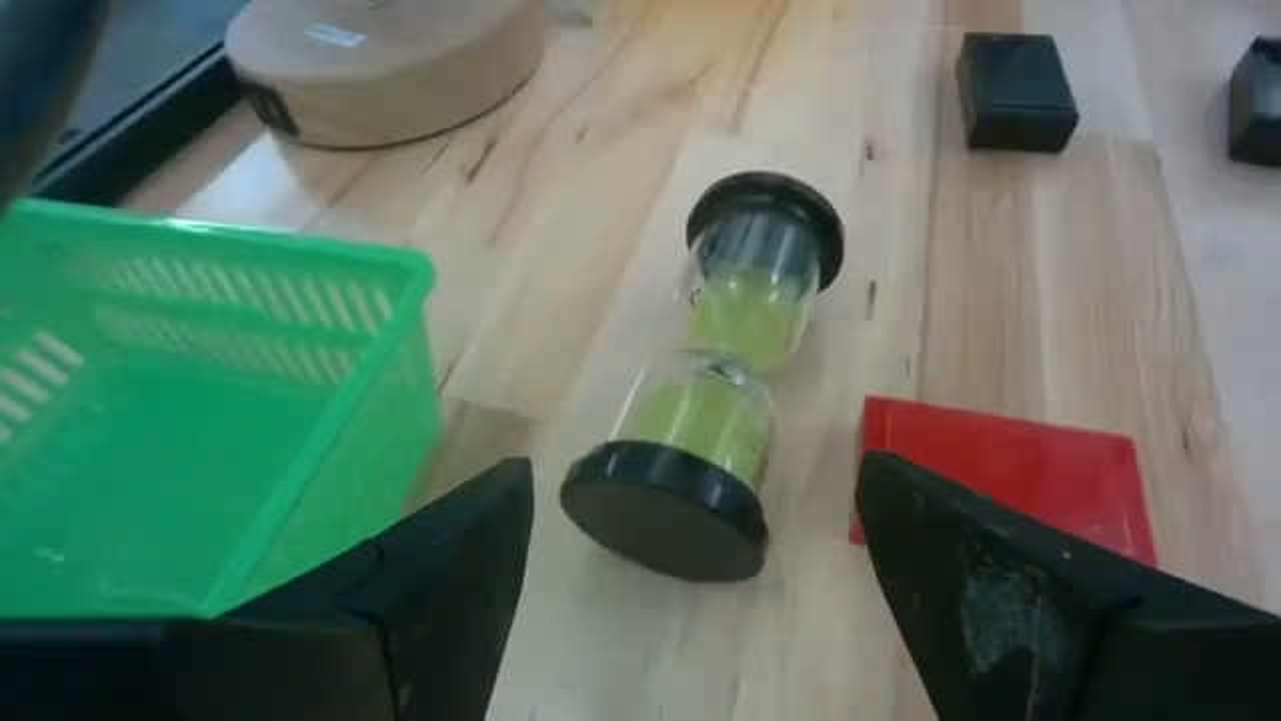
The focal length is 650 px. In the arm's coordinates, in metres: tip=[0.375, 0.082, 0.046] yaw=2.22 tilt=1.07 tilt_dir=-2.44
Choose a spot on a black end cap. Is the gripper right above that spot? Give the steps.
Black end cap: pixel (661, 503)
Spot straight below the gripper: (709, 561)
Error right in the image ≈ -0.009 m
Error up in the image ≈ 0.007 m
Image right, in the arm's axes = (cos(yaw), sin(yaw)) = (cos(2.22), sin(2.22)) = (-0.605, 0.797)
Image up, in the arm's axes = (-sin(yaw), cos(yaw)) = (-0.797, -0.605)
Move = error right × image right + error up × image up = -0.009 × (-0.605, 0.797) + 0.007 × (-0.797, -0.605) = (0.000, -0.011) m
New position = tip + move = (0.375, 0.082) + (0.000, -0.011) = (0.375, 0.071) m
Length of the move = √(0.000² + (-0.011)²) = 0.011 m
Lined up (within 0.02 m)? 0.011 < 0.02, so yes
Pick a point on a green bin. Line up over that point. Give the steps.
Green bin: pixel (221, 409)
Spot straight below the gripper: (709, 561)
Error right in the image ≈ -0.146 m
Error up in the image ≈ 0.062 m
Image right, in the arm's axes = (cos(yaw), sin(yaw)) = (cos(2.22), sin(2.22)) = (-0.605, 0.797)
Image up, in the arm's axes = (-sin(yaw), cos(yaw)) = (-0.797, -0.605)
Move = error right × image right + error up × image up = -0.146 × (-0.605, 0.797) + 0.062 × (-0.797, -0.605) = (0.039, -0.154) m
New position = tip + move = (0.375, 0.082) + (0.039, -0.154) = (0.414, -0.072) m
Length of the move = √(0.039² + (-0.154)²) = 0.159 m
Lined up before the move (within 0.02 m)? 0.159 ≥ 0.02, so no
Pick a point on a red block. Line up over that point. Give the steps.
Red block: pixel (1055, 471)
Spot straight below the gripper: (709, 561)
Error right in the image ≈ 0.082 m
Error up in the image ≈ 0.022 m
Image right, in the arm's axes = (cos(yaw), sin(yaw)) = (cos(2.22), sin(2.22)) = (-0.605, 0.797)
Image up, in the arm's axes = (-sin(yaw), cos(yaw)) = (-0.797, -0.605)
Move = error right × image right + error up × image up = 0.082 × (-0.605, 0.797) + 0.022 × (-0.797, -0.605) = (-0.067, 0.052) m
New position = tip + move = (0.375, 0.082) + (-0.067, 0.052) = (0.308, 0.134) m
Length of the move = √((-0.067)² + 0.052²) = 0.085 m
Lined up before the move (within 0.02 m)? 0.085 ≥ 0.02, so no
